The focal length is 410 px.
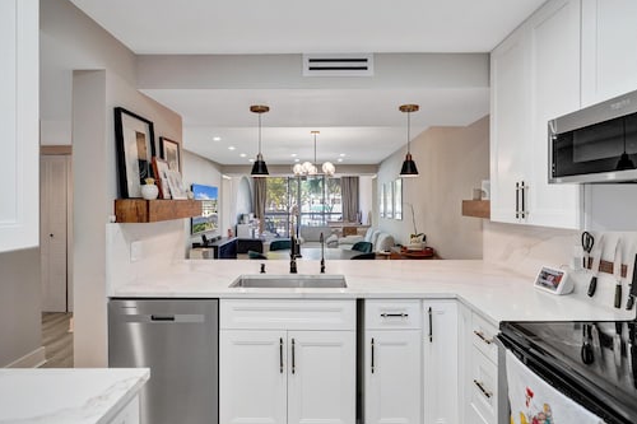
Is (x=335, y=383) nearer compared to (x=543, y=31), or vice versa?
(x=543, y=31)

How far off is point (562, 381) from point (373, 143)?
584 centimetres

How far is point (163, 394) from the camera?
7.95 ft

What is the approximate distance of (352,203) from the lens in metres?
13.1

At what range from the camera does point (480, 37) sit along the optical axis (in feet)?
7.87

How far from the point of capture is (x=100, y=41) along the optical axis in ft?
7.37

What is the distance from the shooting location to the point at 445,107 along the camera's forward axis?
3.17 m

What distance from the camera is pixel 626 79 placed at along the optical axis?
4.87 feet

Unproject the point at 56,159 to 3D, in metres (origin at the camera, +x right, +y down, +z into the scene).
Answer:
(-3.38, -0.68, 5.36)

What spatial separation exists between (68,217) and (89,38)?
4048 mm

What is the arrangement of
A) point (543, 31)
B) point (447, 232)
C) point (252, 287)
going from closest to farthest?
point (543, 31)
point (252, 287)
point (447, 232)

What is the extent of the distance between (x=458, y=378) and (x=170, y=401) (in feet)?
5.42

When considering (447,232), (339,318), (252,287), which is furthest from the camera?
(447,232)

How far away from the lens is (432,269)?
308cm

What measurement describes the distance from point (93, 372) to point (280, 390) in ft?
4.23

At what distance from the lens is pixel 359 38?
242cm

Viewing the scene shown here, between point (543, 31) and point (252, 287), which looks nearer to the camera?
point (543, 31)

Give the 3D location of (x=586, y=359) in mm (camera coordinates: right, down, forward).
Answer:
(857, 471, 1338)

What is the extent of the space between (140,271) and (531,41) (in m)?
2.67

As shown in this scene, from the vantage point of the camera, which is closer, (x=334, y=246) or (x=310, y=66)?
(x=310, y=66)

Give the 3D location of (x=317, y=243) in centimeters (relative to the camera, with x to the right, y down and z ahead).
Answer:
(-2, 85, 1122)

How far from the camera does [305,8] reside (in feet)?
6.70

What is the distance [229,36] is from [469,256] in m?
3.01
